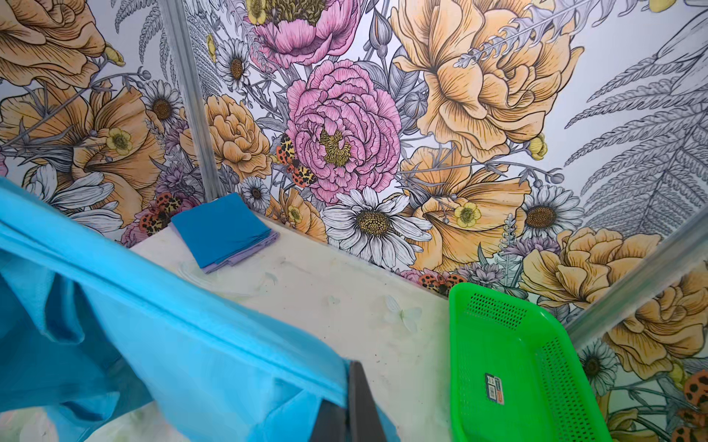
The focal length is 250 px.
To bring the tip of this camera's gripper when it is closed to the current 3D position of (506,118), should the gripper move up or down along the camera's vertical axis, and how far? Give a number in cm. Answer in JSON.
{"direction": "up", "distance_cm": 25.9}

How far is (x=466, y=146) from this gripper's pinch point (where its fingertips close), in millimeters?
559

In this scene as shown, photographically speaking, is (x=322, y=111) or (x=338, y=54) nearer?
(x=338, y=54)

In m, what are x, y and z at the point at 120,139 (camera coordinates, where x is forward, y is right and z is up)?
(0.650, -0.594, 0.232)

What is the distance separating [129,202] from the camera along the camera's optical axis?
719 mm

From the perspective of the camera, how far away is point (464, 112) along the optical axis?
505 mm

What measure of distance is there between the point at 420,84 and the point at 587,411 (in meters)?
0.665

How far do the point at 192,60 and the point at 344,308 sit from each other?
2.610ft

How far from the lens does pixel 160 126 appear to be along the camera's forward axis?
72.6 centimetres

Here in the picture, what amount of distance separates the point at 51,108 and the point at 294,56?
52.4cm

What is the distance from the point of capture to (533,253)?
22.96 inches

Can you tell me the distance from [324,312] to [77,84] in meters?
0.737

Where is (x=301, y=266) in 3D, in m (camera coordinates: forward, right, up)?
(0.743, -0.140, -0.093)

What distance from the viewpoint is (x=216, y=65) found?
700 mm

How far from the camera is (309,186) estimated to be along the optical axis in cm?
77.8

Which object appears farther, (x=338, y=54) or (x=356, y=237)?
(x=356, y=237)

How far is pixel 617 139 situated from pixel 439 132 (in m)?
0.293

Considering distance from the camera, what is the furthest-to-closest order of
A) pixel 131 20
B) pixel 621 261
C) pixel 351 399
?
pixel 131 20 > pixel 621 261 > pixel 351 399

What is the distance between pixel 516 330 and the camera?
0.646 metres

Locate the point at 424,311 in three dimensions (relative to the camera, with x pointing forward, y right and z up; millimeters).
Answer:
(681, 210, -202)

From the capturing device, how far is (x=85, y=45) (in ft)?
1.760

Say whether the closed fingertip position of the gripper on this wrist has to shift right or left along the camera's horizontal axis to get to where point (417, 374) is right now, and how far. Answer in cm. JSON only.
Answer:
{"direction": "right", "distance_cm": 15.6}

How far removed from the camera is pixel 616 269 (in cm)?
52.4

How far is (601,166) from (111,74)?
41.84 inches

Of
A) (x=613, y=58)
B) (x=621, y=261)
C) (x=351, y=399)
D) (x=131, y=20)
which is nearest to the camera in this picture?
(x=351, y=399)

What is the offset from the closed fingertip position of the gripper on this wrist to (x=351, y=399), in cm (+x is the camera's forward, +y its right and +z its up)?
(-2.3, 0.2, 0.6)
